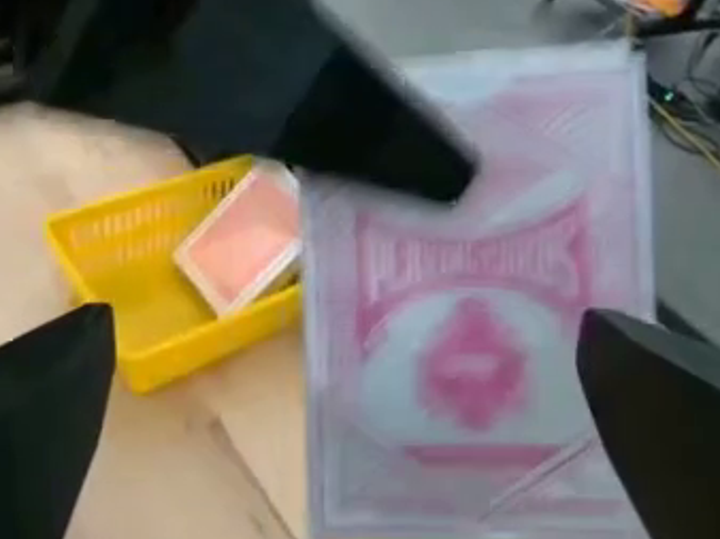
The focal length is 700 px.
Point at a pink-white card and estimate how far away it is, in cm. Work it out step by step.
Pixel: (459, 459)
Edge pixels: (307, 301), (652, 294)
Apparent span = √((652 - 307)² + (301 - 294)²) = 345 px
Physical span ≈ 6.4 cm
Depth = focal length · physical span / apparent span = 700 · 6.4 / 345 = 13.0 cm
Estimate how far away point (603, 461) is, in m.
0.12
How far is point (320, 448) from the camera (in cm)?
13.4
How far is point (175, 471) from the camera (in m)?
0.36
